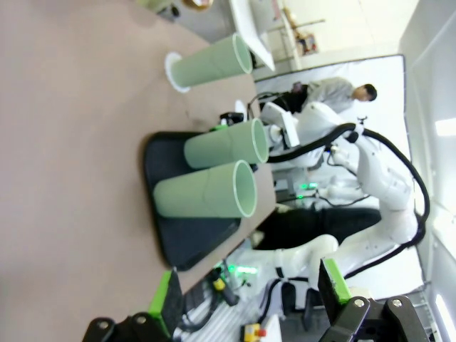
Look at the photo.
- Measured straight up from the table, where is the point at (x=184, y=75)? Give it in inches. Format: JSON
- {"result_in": 1.2}
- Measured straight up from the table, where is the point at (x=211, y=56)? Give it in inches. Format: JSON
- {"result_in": 4.2}
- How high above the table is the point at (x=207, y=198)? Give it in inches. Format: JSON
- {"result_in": 4.5}
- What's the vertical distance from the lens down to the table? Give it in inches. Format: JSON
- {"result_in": 12.2}
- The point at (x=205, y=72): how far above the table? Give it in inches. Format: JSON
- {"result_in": 3.2}
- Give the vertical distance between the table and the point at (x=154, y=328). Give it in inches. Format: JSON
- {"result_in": 9.4}
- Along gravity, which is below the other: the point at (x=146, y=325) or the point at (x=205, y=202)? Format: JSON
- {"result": "point at (x=205, y=202)"}
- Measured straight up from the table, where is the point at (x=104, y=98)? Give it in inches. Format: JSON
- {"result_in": 0.0}
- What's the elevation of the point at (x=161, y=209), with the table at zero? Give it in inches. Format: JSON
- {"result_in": 0.6}
